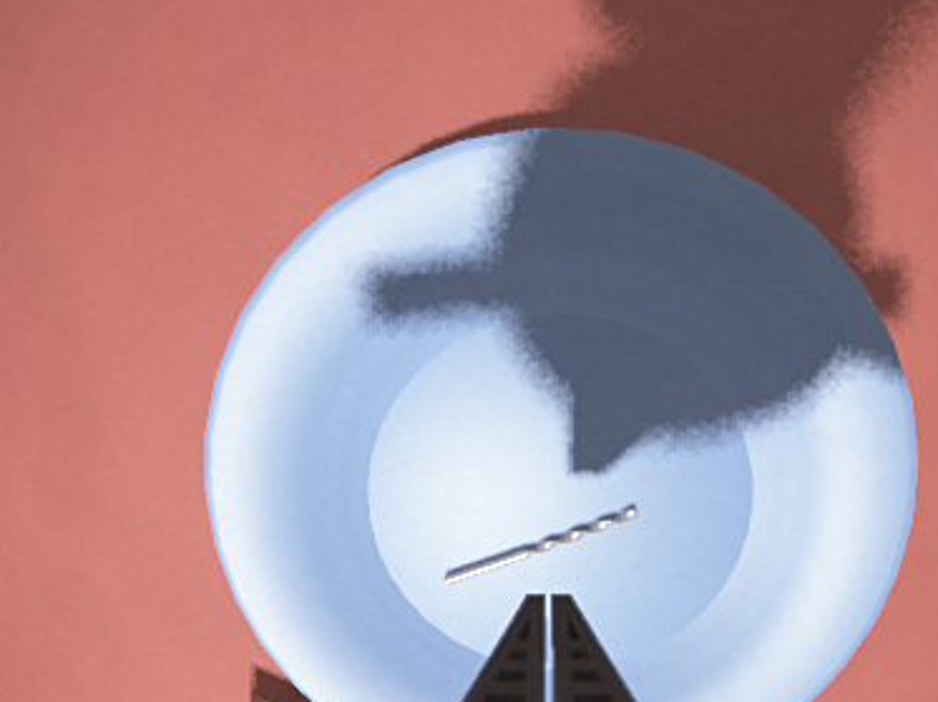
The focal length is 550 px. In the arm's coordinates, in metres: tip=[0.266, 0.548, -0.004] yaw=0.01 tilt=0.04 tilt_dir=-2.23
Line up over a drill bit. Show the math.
Drill bit: pixel (536, 549)
Where the gripper would land: (552, 522)
Gap right in the picture: about -0.004 m
Gap up in the picture: about -0.007 m
Picture right, in the arm's axes = (cos(yaw), sin(yaw)) = (cos(0.01), sin(0.01)) = (1.000, 0.010)
Picture up, in the arm's axes = (-sin(yaw), cos(yaw)) = (-0.010, 1.000)
Move = gap right * picture right + gap up * picture up = -0.004 * (1.000, 0.010) + (-0.007) * (-0.010, 1.000) = (-0.004, -0.007) m
Goal = tip + move = (0.266, 0.548) + (-0.004, -0.007) = (0.262, 0.541) m
Length of the move = sqrt((-0.004)^2 + (-0.007)^2) = 0.008 m
Already lined up (within 0.02 m)? 0.008 < 0.02, so yes
